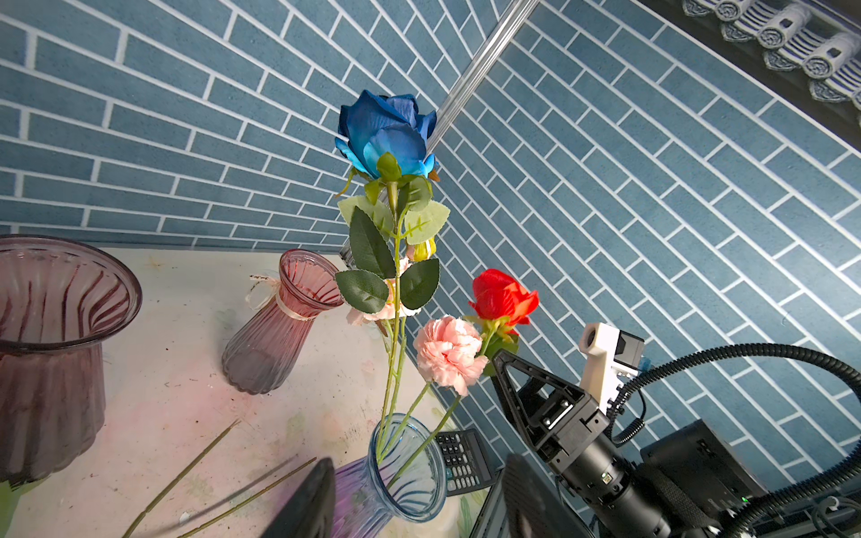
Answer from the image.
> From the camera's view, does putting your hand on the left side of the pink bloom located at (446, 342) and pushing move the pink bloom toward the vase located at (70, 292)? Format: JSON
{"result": "no"}
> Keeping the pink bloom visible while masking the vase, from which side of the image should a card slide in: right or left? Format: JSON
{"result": "left"}
